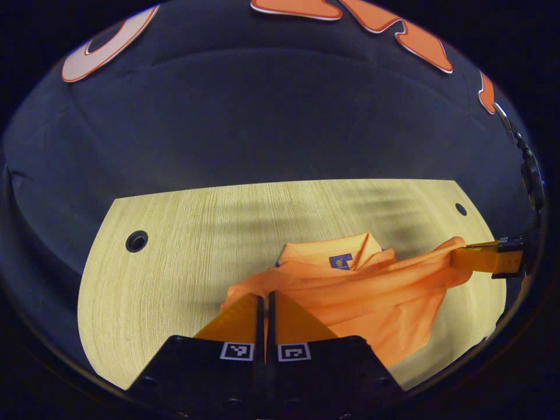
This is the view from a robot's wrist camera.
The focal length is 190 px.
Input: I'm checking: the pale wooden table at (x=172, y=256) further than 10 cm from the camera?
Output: yes
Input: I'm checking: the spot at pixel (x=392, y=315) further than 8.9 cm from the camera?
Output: yes
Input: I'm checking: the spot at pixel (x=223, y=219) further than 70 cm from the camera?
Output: no
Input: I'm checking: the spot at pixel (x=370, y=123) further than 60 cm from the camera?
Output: no
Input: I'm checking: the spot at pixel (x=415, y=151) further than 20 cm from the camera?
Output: yes
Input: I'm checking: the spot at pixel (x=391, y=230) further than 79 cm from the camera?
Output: no
